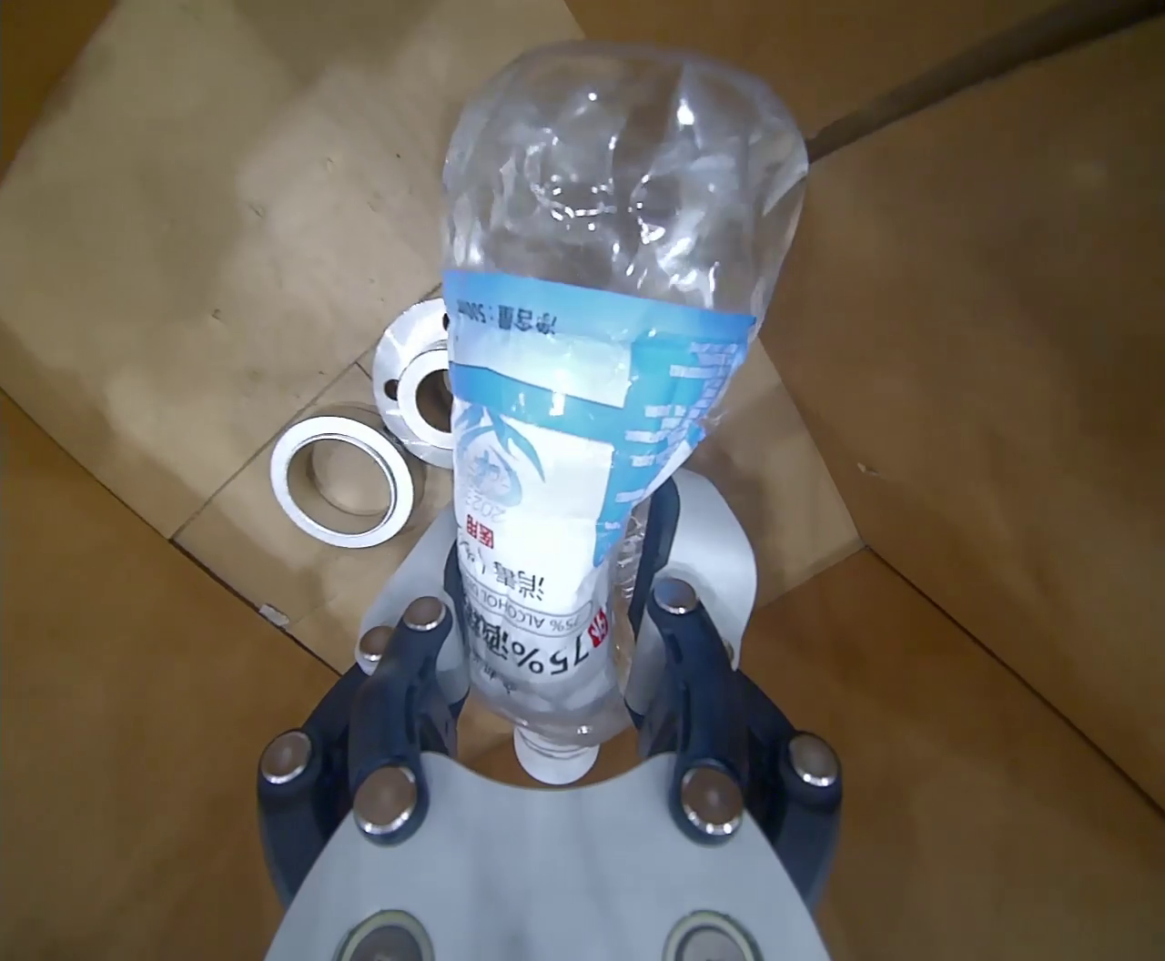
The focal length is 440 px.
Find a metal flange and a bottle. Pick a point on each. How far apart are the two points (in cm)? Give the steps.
Metal flange: pixel (409, 385), depth ≈ 14.2 cm
Bottle: pixel (602, 366), depth ≈ 6.4 cm
Offset in the image plane ≈ 6.0 cm
Depth offset = 14.2 − 6.4 = 7.8 cm
Straight-line distance = √(offset in the image plane² + depth offset²) = √(6.0² + 7.8²) = 9.8 cm
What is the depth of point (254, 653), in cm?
17.2
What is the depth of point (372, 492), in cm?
16.6
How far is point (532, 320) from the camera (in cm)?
6.3
